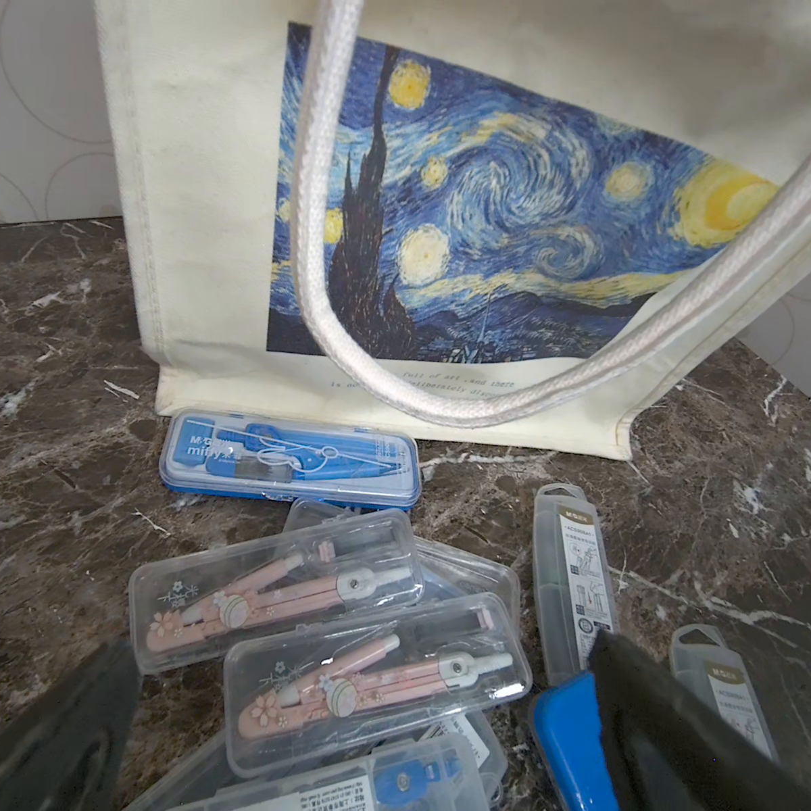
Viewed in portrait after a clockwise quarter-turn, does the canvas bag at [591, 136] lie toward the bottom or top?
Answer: Bottom.
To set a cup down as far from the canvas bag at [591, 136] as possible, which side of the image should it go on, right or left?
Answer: Left.
